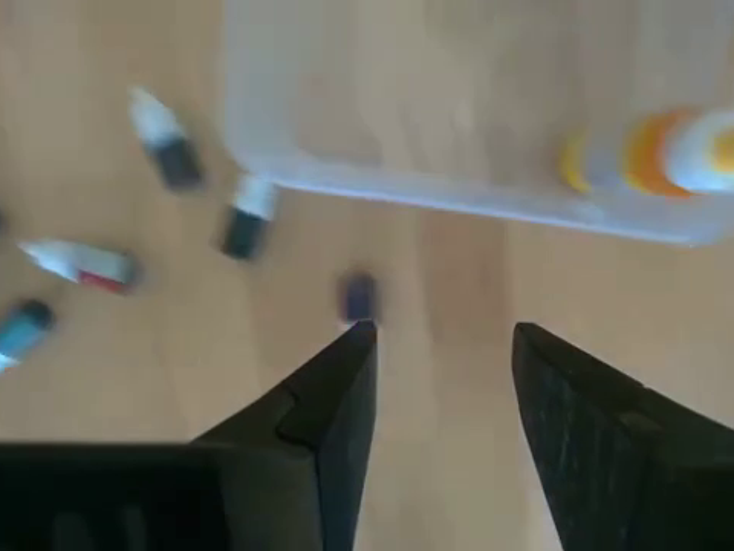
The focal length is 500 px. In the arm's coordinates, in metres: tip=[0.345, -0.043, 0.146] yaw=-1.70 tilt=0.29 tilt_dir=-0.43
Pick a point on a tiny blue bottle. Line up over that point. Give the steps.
Tiny blue bottle: at (357, 296)
Where the gripper would land: (390, 285)
Gap right in the picture ≈ -0.018 m
Gap up in the picture ≈ -0.004 m
Picture right, in the arm's axes = (cos(yaw), sin(yaw)) = (cos(-1.70), sin(-1.70)) = (-0.129, -0.992)
Picture up, in the arm's axes = (-sin(yaw), cos(yaw)) = (0.992, -0.129)
Move = gap right × picture right + gap up × picture up = -0.018 × (-0.129, -0.992) + (-0.004) × (0.992, -0.129) = (-0.002, 0.018) m
Goal = tip + move = (0.345, -0.043) + (-0.002, 0.018) = (0.343, -0.025) m
Length of the move = √((-0.002)² + 0.018²) = 0.018 m
Lined up to begin with (within 0.02 m)? 0.018 < 0.02, so yes
